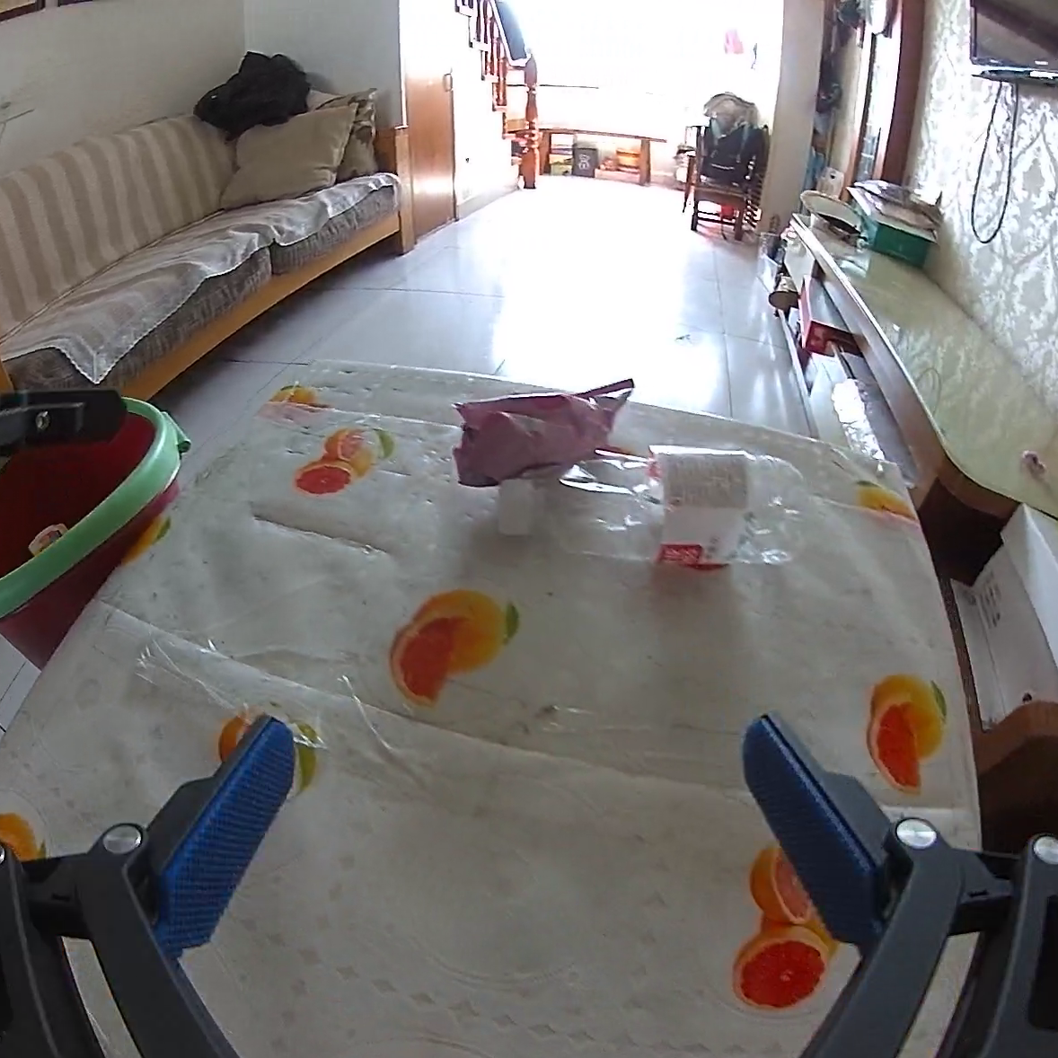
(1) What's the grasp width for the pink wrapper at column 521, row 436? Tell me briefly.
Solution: Probably around 4.6 centimeters.
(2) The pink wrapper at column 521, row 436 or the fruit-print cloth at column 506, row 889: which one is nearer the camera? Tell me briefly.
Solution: The nearer one is the fruit-print cloth.
